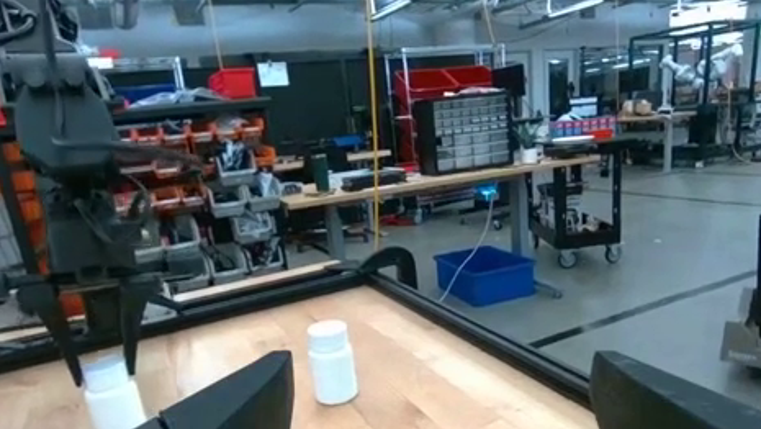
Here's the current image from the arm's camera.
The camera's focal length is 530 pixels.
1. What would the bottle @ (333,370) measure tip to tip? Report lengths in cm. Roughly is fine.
~8 centimetres
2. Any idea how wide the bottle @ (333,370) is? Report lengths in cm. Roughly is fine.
~4 centimetres
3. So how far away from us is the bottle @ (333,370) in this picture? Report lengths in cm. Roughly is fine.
~48 centimetres
